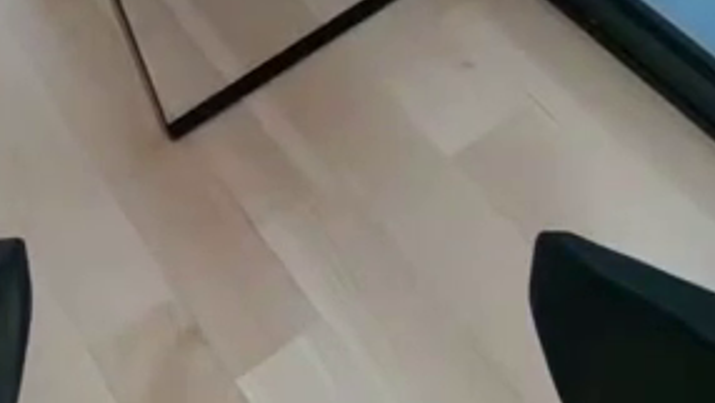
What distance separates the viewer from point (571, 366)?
0.10 m

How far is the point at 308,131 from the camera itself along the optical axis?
40.5 centimetres

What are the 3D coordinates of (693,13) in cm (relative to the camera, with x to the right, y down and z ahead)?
(55.6, -32.0, 148.2)

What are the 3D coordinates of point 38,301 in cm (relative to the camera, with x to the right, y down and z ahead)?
(-14.8, 4.7, 36.3)

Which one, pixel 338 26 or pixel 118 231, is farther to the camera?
pixel 338 26

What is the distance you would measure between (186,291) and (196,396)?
0.05 m

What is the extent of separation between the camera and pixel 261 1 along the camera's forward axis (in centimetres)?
44.0

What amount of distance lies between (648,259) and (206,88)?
21.9 centimetres

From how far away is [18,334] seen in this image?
0.312 ft

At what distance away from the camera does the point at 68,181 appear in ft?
1.28

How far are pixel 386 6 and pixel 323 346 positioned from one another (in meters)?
0.19

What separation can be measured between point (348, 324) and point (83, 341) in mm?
118

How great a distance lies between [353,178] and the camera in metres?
0.39

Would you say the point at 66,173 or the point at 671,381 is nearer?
the point at 671,381

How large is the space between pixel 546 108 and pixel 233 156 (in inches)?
5.97

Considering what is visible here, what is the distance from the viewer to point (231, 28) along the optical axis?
1.419 feet

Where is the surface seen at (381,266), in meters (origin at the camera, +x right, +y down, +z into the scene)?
(0.009, 0.029, 0.374)

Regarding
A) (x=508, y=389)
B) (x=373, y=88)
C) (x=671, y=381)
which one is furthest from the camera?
(x=373, y=88)

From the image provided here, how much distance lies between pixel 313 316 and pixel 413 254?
0.174 ft

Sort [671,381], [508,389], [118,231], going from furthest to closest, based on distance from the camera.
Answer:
1. [118,231]
2. [508,389]
3. [671,381]

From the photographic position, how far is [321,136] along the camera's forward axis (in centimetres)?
40.4

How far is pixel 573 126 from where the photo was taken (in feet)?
1.33
